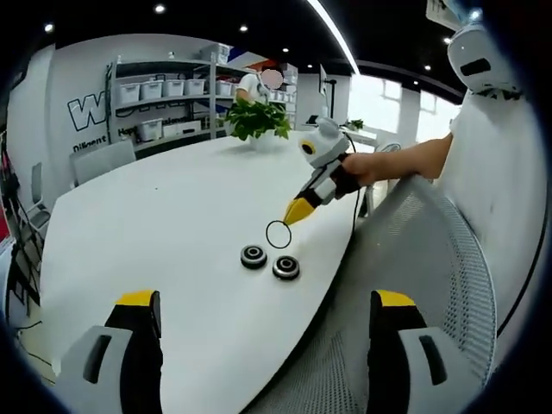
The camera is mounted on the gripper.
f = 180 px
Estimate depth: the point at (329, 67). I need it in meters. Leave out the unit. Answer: 4.076
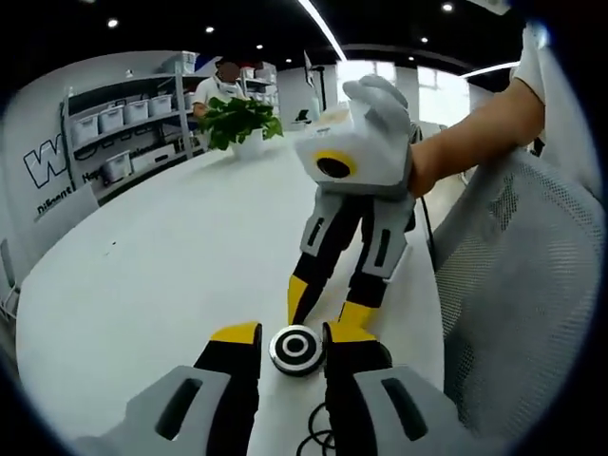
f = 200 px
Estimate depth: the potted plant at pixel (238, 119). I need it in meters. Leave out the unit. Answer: 0.674
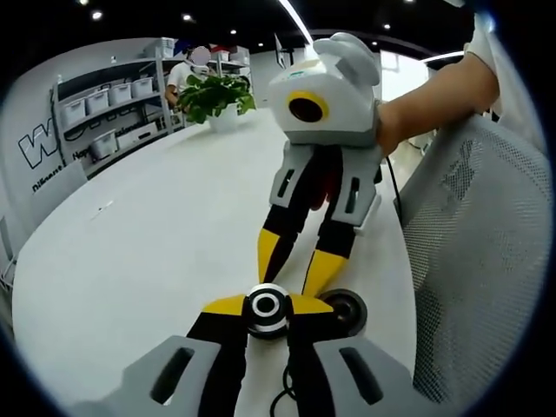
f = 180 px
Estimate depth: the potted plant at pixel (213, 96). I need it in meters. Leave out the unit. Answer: 0.636
